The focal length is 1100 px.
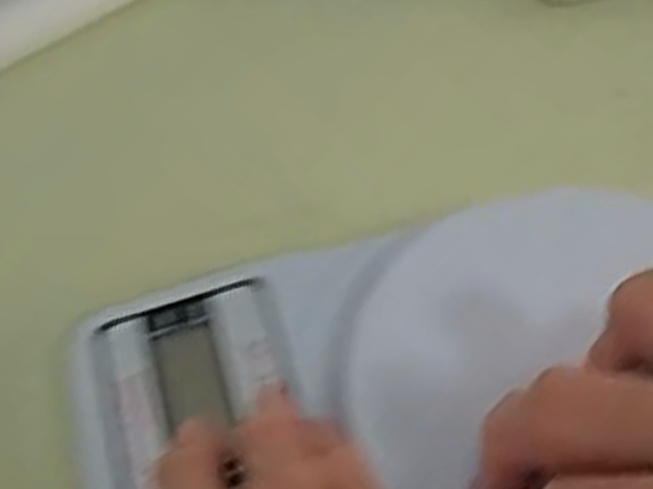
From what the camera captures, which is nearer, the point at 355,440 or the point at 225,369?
the point at 355,440

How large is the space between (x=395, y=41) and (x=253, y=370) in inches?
7.58

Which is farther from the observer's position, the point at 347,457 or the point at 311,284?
the point at 311,284

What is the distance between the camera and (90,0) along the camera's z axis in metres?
0.457

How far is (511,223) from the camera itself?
1.119 ft

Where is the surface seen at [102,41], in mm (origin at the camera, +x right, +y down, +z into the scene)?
(-90, -81, 459)

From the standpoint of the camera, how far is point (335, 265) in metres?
0.348

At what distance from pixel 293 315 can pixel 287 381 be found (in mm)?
24

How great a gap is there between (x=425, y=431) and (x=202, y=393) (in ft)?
0.237

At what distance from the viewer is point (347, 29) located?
0.470 metres

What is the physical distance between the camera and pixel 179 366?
0.339 metres

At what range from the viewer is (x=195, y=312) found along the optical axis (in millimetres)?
349

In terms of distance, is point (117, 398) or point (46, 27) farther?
point (46, 27)

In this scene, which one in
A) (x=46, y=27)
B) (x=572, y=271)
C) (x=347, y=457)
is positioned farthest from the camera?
(x=46, y=27)

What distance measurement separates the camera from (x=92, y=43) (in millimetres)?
458

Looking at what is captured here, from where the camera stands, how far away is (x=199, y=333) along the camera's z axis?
345mm

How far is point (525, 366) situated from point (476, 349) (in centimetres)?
1.5

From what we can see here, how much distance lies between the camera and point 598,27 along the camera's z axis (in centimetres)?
46.3

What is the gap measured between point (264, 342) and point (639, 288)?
0.417 ft

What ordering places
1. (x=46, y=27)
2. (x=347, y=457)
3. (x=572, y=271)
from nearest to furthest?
(x=347, y=457), (x=572, y=271), (x=46, y=27)

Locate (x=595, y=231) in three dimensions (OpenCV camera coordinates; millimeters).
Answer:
(83, -4, 334)

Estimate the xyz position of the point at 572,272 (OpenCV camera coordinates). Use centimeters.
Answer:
(7.4, 0.9, 32.6)

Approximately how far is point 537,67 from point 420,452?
0.224 m
